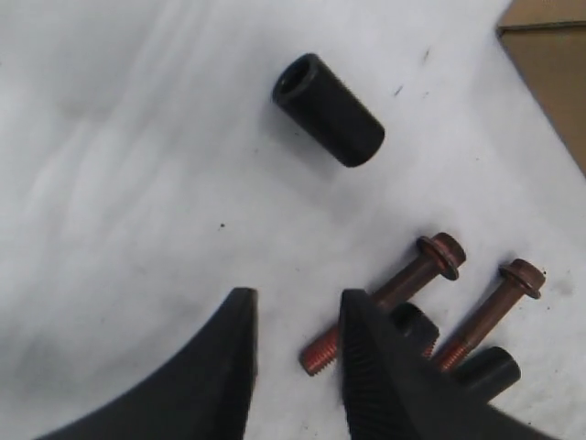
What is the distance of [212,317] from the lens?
97mm

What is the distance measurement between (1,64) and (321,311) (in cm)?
12.5

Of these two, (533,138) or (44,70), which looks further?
(533,138)

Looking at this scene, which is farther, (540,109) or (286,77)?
(540,109)

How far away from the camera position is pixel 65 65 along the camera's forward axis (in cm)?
11.1

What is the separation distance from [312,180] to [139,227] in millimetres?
57

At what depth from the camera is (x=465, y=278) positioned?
202 mm

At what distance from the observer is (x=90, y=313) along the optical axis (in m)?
0.130

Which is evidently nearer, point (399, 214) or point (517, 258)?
point (399, 214)

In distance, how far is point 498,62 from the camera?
17.4 centimetres

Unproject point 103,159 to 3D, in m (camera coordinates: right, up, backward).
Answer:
(-0.050, 0.011, -0.121)

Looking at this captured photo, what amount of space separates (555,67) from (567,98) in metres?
0.018

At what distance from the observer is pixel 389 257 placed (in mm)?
178

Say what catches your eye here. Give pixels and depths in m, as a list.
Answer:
- sleeve [327, 109]: 0.123 m
- bolt [417, 271]: 0.173 m

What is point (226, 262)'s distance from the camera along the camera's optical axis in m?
0.146

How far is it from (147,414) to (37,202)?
0.249ft

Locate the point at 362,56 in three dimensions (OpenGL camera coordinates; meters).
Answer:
(0.022, 0.047, -0.147)

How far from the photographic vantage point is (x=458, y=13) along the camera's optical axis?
15.9 cm
